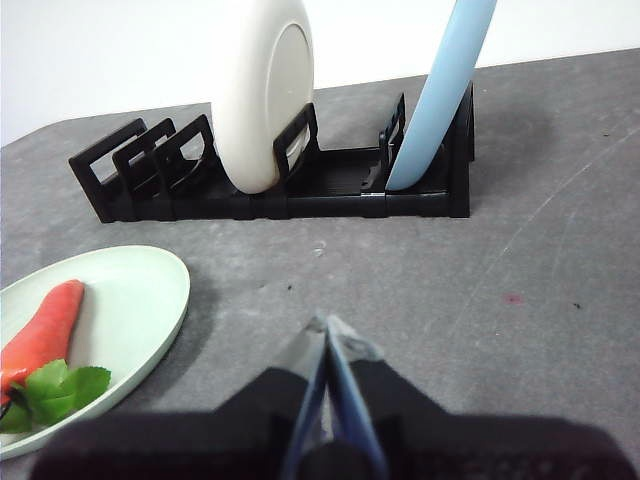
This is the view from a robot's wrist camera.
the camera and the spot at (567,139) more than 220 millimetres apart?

yes

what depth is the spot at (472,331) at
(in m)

0.275 metres

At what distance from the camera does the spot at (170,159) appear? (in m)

0.496 metres

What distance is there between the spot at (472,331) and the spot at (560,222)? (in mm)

129 millimetres

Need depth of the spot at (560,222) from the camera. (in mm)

341 millimetres

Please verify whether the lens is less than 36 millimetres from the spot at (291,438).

no

